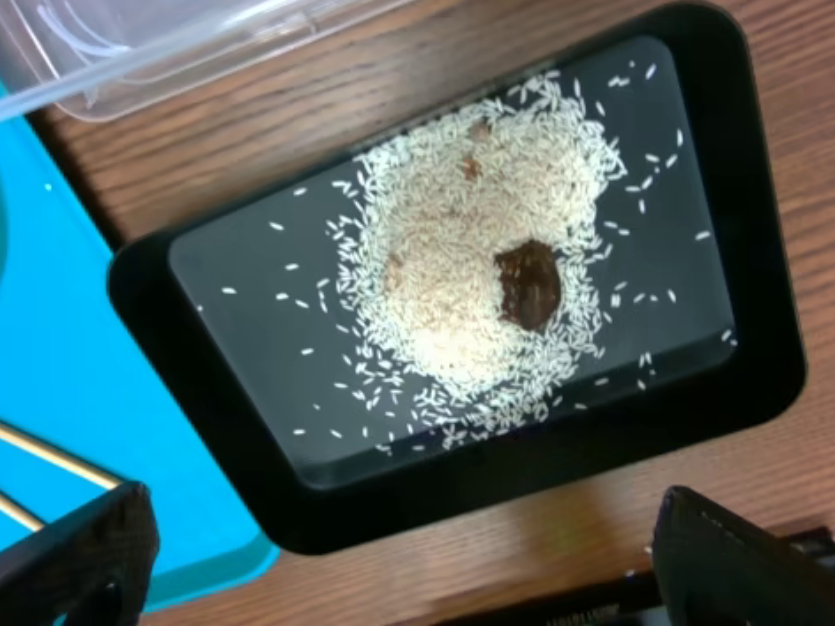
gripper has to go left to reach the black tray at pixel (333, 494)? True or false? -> True.
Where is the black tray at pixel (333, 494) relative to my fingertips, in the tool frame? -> 4.1 cm to the left, 16.6 cm down, 18.5 cm forward.
